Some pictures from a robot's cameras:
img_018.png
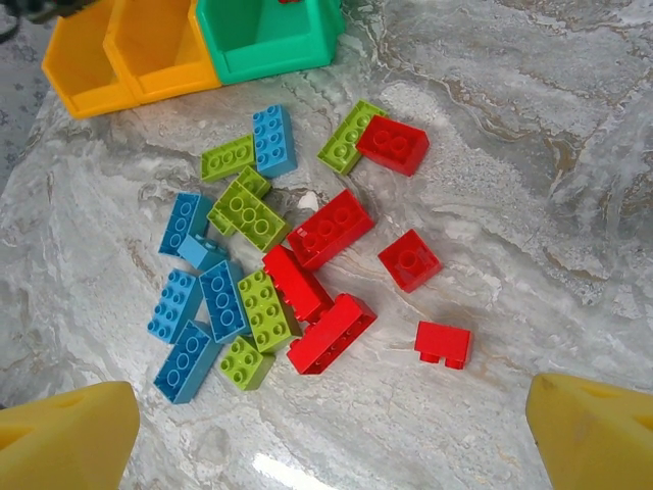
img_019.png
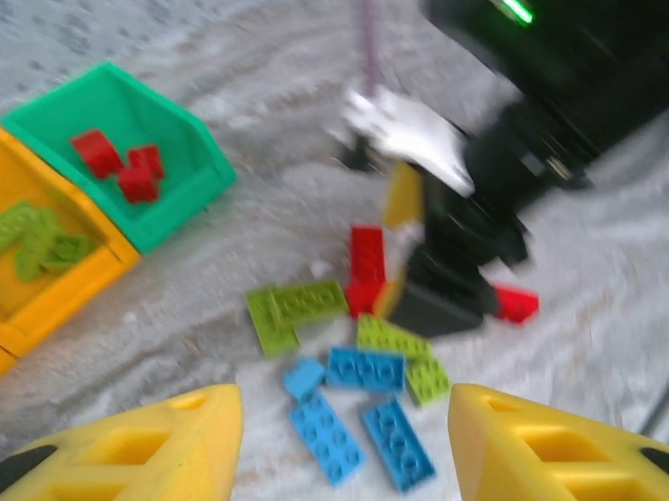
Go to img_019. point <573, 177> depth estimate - 7.8 inches
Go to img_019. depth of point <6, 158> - 15.3 inches
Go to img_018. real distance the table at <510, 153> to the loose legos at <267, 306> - 8.5 inches
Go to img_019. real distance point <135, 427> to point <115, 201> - 16.4 inches
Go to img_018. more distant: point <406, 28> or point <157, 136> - point <157, 136>
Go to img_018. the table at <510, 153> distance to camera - 11.4 inches
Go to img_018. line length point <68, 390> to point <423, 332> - 15.1 inches
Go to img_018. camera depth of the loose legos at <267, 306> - 12.4 inches
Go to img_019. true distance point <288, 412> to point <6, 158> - 13.9 inches
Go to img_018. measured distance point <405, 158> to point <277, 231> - 4.7 inches
